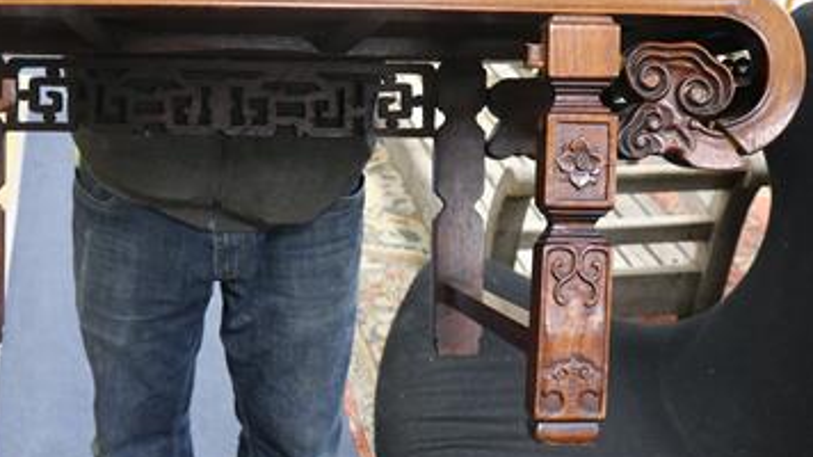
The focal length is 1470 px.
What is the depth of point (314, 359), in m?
1.738
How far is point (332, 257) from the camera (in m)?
1.692
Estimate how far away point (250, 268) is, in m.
1.679
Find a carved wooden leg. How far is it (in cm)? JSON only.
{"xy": [572, 234], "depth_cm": 118.7}
